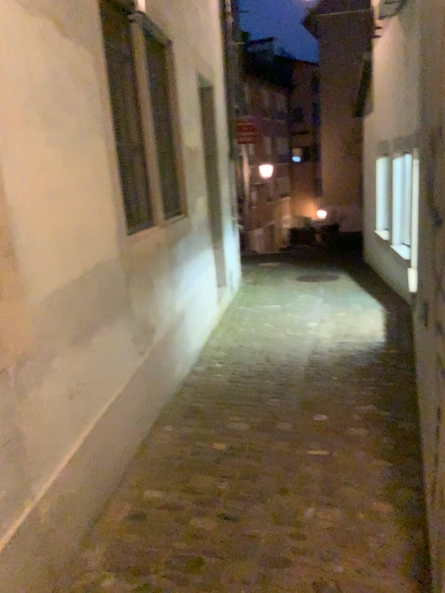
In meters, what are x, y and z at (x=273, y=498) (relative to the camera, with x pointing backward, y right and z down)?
(-2.04, 0.21, 0.86)

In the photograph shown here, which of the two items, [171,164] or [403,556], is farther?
[171,164]

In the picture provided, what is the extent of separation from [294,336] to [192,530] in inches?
108

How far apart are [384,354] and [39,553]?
2.84 m

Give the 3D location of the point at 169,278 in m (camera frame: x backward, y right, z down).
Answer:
(-3.50, -0.37, -0.08)

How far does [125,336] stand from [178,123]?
2362 mm

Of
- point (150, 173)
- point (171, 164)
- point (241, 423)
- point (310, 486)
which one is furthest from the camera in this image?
point (171, 164)

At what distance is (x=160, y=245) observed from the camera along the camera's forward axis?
131 inches

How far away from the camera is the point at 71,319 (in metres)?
1.89

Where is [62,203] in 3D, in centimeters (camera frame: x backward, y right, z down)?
(-186, -60, -32)

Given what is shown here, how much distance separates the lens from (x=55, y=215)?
180 centimetres

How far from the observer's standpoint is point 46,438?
1635 mm

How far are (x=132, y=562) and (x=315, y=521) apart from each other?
69 cm

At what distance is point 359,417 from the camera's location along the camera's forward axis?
2.72 meters

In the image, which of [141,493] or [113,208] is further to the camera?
[113,208]

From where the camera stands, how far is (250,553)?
5.69 ft

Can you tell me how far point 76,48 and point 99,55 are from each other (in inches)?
15.7

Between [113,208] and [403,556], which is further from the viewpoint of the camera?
[113,208]

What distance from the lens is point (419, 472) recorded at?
213cm

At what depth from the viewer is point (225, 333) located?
4613mm

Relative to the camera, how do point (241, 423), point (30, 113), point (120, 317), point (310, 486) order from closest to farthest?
point (30, 113) → point (310, 486) → point (120, 317) → point (241, 423)

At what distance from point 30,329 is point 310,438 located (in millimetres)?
1575

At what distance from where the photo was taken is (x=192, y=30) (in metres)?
4.70
